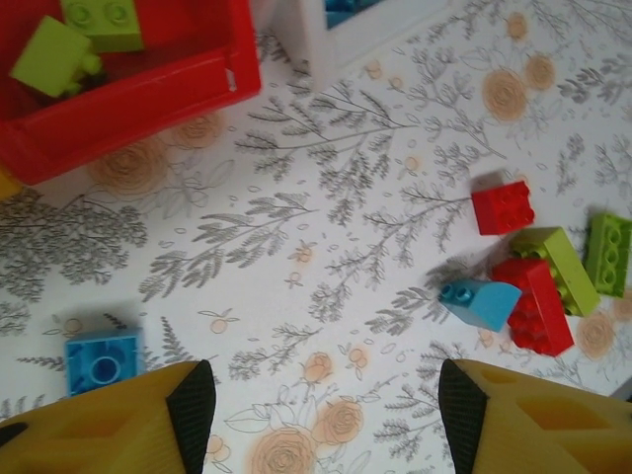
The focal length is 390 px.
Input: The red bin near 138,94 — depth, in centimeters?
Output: about 16.9 cm
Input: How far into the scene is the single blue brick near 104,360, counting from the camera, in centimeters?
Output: about 18.4 cm
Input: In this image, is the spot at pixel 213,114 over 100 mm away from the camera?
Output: yes
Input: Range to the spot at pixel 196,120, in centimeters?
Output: about 21.7 cm
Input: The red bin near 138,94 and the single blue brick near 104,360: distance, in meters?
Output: about 0.126 m
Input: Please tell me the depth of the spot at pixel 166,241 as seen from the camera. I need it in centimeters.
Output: about 21.2 cm
